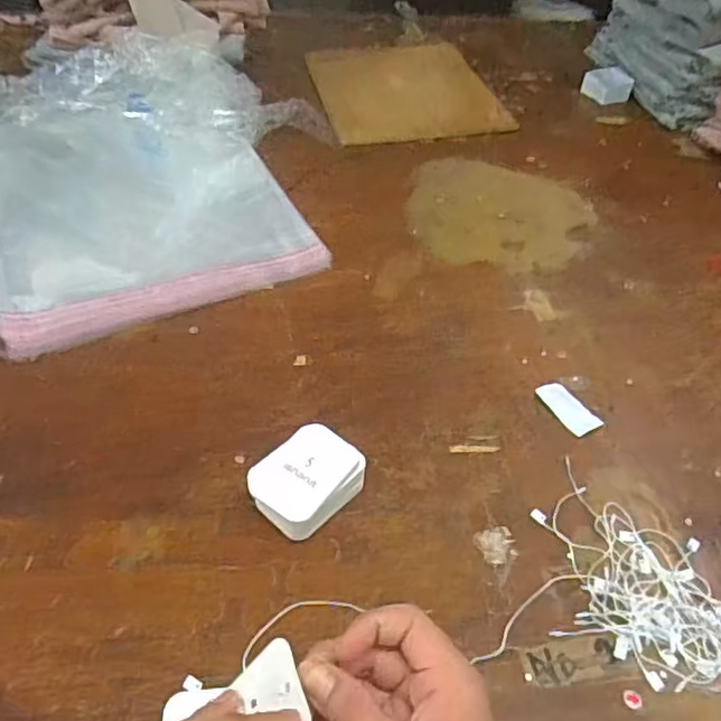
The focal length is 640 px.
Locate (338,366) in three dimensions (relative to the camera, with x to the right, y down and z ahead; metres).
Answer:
(-0.019, 0.005, 0.551)

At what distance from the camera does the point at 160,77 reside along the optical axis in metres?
0.755

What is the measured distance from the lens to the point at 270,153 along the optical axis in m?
0.778

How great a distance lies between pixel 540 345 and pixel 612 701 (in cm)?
29.6

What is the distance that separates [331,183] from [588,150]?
348 millimetres

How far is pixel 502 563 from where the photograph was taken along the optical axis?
430 millimetres

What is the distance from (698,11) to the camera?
80.1cm

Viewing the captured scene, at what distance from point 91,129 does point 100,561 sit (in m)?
0.621

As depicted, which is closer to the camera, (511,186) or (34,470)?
(34,470)

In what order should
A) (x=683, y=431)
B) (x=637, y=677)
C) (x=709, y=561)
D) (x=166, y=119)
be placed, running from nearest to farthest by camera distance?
(x=637, y=677)
(x=709, y=561)
(x=683, y=431)
(x=166, y=119)

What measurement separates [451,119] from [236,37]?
29.2 cm

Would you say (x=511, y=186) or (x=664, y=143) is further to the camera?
(x=664, y=143)

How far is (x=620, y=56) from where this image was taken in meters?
0.966

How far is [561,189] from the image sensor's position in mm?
747

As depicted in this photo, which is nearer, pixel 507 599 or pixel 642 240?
pixel 507 599

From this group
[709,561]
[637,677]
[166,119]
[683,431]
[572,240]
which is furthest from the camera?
[166,119]

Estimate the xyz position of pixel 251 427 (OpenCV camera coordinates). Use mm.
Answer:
(-86, 53, 507)

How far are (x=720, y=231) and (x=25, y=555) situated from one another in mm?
743

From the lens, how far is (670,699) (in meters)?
0.374

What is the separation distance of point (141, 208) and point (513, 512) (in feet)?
2.207

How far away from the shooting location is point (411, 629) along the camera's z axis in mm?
295

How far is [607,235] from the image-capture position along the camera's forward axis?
2.294 feet

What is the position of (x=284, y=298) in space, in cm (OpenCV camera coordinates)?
(-7.2, -5.9, 60.8)
